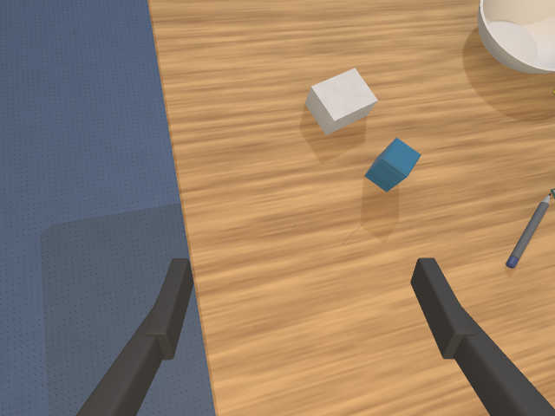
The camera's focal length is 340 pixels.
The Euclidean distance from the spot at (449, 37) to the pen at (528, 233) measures 0.222 m.
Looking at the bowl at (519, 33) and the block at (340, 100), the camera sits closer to the block.
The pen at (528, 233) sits 0.304 m from the camera.
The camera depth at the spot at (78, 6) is 1.040 m.
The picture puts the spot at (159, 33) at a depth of 0.316 m.
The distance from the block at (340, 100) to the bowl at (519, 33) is 0.258 m.
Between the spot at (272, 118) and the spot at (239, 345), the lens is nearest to the spot at (239, 345).
